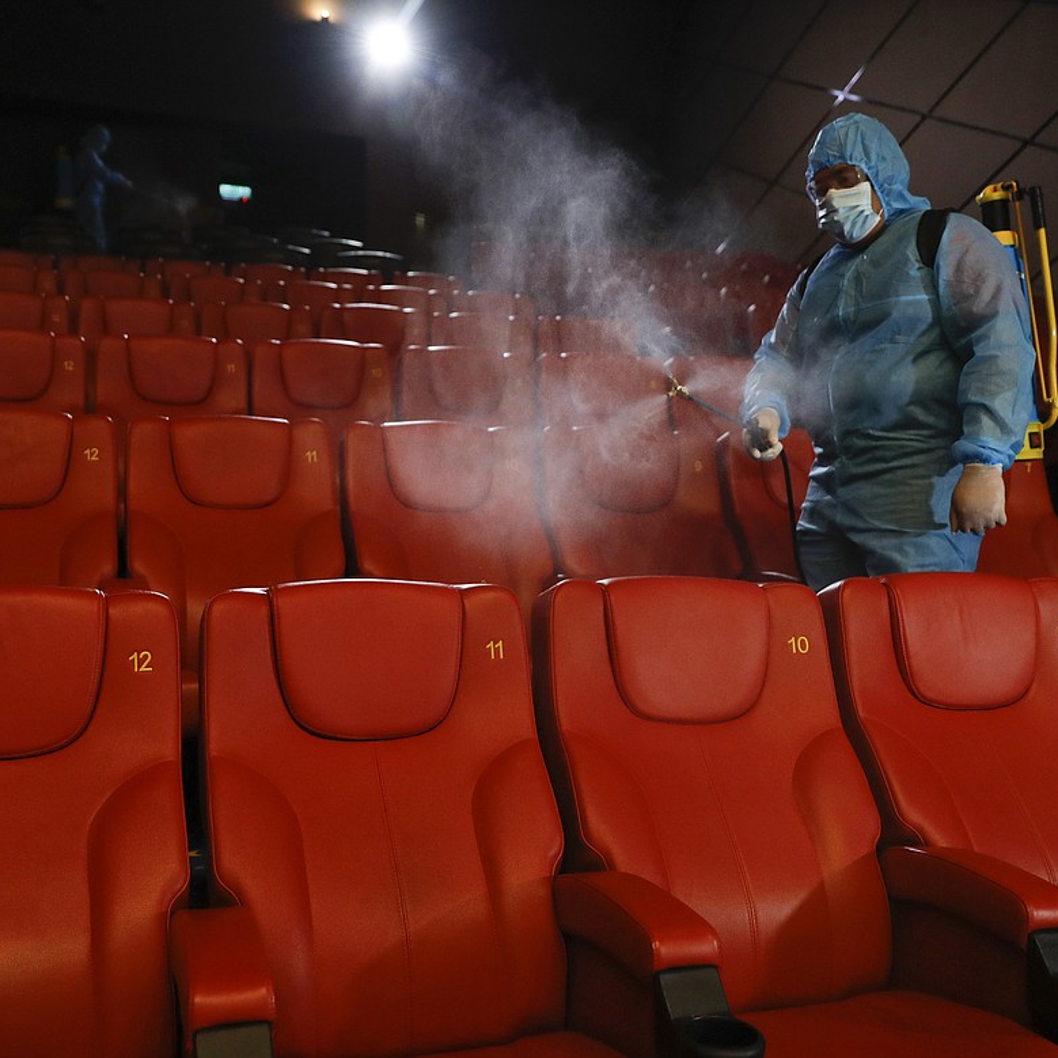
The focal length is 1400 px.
[request] Tell me the distance between the person in background located at x=894, y=372 and the red cinema seat located at x=393, y=823. (in m)
[reply] 1.27
[request] At what distance from the camera does the person in background located at x=894, y=372 appear? (in m)
[reply] 2.53
[request] Would you say the backpack sprayer located at x=1045, y=345 sits under 7.3 meters away from the camera?
[reply] yes
[request] Depth comparison between the spot at x=899, y=628 and the spot at x=557, y=859: which is farther?
[reply] spot at x=899, y=628
[request] Estimate how far the backpack sprayer located at x=1045, y=345 lies from the seat armrest located at x=979, y=891 in the physical scene. (in m)
[reply] 1.53
[request] Is the red cinema seat located at x=393, y=823 less than 3.3 meters from the camera?
[reply] yes
[request] The seat armrest located at x=979, y=891 — depth? (in m)
[reply] 1.83
